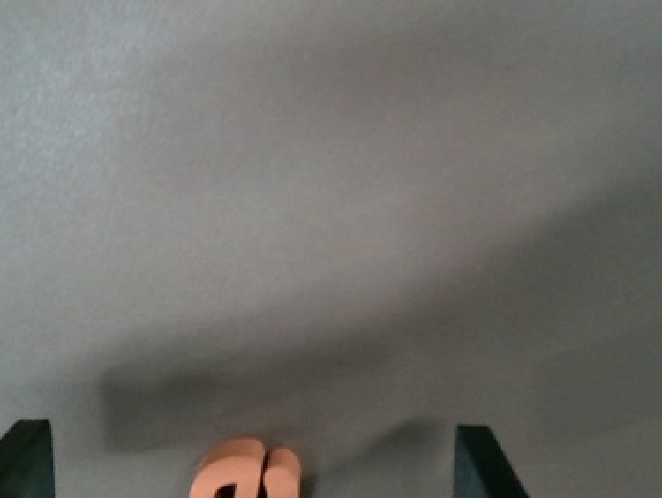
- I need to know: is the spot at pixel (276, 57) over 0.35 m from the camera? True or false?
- False
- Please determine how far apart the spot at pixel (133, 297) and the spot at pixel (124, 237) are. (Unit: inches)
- Measured point to point, the spot at pixel (133, 297) and the spot at pixel (124, 237) are 0.6 in apart.
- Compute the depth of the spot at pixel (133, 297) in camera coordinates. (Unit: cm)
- The range from the camera to the spot at pixel (133, 297) is 15.8 cm.
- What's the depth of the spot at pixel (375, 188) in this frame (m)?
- Relative to the camera, the spot at pixel (375, 188) sits at a depth of 0.151 m.
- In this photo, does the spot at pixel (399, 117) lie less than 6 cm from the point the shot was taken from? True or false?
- False
